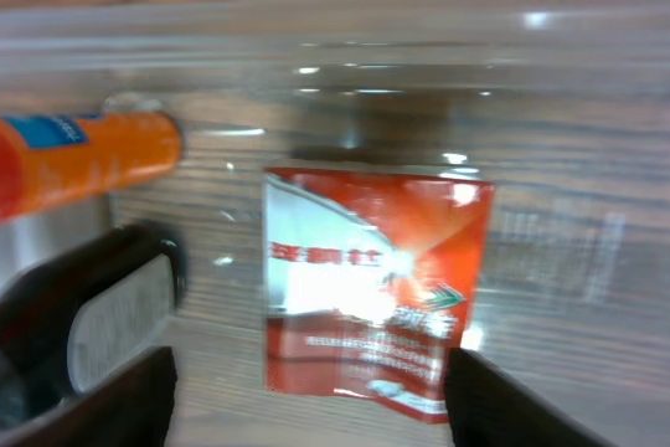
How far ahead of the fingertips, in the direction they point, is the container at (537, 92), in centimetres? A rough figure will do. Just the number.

7

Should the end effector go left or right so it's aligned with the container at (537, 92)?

right

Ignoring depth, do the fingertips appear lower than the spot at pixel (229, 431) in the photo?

no

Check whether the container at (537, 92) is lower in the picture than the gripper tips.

no

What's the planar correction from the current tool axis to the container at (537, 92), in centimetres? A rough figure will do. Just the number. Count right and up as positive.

8, 5

